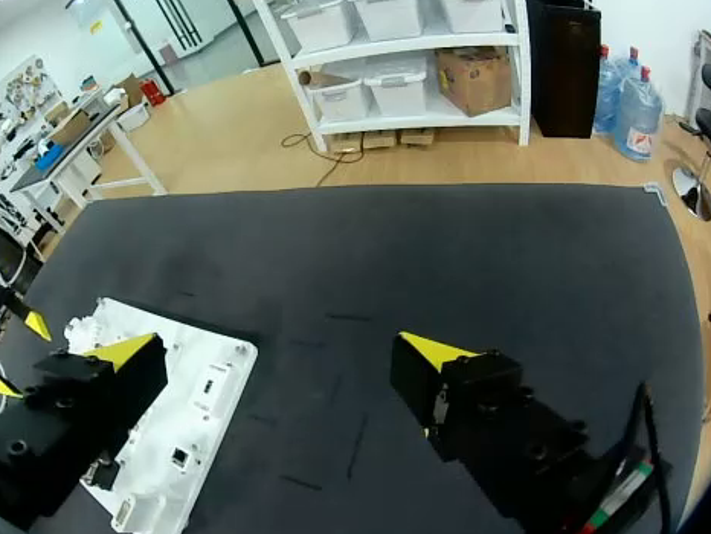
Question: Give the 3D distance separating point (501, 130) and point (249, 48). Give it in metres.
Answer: I'd say 2.63 m.

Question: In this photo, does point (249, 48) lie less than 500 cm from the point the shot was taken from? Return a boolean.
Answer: true

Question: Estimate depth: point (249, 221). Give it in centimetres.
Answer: Close to 42 cm.

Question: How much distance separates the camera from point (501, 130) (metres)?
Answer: It's about 1.42 m away.

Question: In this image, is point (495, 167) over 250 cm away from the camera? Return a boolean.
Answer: false

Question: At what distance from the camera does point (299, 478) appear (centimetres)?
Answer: Its depth is about 22 cm.

